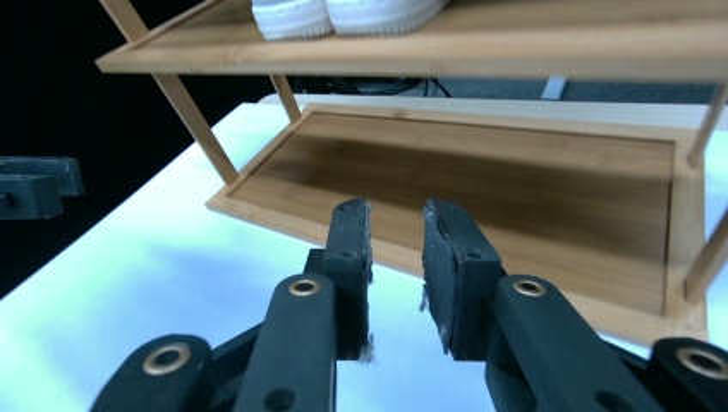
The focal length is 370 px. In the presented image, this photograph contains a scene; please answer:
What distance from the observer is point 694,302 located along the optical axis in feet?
0.76

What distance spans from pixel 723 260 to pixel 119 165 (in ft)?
3.37

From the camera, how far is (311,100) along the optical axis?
23.09 inches

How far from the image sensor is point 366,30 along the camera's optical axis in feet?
0.65

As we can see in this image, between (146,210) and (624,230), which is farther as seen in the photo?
(146,210)

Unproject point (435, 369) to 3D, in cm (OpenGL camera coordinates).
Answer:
(4.9, -11.2, -25.3)

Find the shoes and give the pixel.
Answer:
(344, 16)

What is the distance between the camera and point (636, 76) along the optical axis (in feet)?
0.42

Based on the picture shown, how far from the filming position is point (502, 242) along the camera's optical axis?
1.000 ft

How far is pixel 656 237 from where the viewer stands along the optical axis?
0.897 feet

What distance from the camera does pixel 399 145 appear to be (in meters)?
0.44

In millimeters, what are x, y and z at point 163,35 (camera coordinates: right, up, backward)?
(-185, 159, -345)

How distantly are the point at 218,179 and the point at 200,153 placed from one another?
0.09 m

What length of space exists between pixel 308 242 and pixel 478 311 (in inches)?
11.93

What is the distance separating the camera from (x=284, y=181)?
1.458ft

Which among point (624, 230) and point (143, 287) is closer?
point (624, 230)

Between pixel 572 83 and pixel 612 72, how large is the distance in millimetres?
1620

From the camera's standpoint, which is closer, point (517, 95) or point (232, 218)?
point (232, 218)
